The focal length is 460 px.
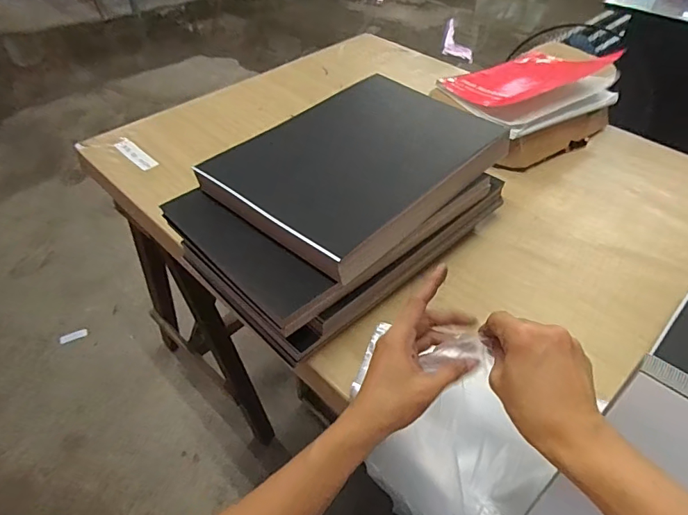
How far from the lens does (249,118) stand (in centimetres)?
105.5

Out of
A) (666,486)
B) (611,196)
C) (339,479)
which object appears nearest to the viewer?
(666,486)

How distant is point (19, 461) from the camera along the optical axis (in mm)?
1480

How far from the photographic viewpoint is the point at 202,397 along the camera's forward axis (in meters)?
1.557

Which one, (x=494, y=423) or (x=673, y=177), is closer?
(x=494, y=423)

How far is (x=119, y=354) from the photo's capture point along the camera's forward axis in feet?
5.775

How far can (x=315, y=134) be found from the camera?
0.687m

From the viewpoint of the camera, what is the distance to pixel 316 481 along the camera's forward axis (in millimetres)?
367

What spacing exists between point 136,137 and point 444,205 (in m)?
0.686

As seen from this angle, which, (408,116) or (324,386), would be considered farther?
(408,116)

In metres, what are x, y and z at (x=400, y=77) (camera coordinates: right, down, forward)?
(0.141, -0.449, 1.141)

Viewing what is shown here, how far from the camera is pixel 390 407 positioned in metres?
0.373

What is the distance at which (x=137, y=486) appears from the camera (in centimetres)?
138.7

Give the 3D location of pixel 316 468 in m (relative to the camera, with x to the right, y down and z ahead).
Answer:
(-0.022, 0.171, 0.370)

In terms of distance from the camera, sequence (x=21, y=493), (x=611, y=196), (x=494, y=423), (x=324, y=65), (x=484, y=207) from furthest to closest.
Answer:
(x=21, y=493) → (x=324, y=65) → (x=611, y=196) → (x=484, y=207) → (x=494, y=423)

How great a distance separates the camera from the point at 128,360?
172.5 cm

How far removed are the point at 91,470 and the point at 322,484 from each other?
1425 millimetres

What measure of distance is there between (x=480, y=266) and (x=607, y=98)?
0.521 m

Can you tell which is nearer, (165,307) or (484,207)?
(484,207)

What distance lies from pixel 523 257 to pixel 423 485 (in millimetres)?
390

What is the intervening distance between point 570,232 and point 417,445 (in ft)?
1.628

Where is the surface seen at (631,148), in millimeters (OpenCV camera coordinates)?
(586, -223, 935)

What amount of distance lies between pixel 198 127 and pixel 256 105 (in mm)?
159
